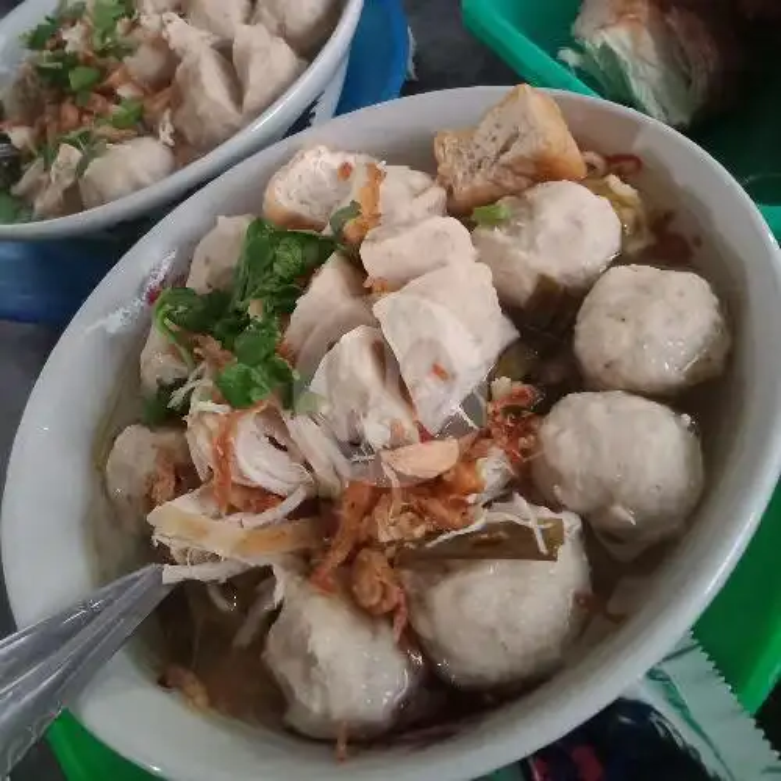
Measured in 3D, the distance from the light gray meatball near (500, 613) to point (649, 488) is 4.2 centimetres.
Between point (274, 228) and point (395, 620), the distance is 10.6 centimetres.
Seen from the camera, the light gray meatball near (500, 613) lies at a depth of 32.1 centimetres.
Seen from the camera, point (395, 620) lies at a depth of 33.2 centimetres.
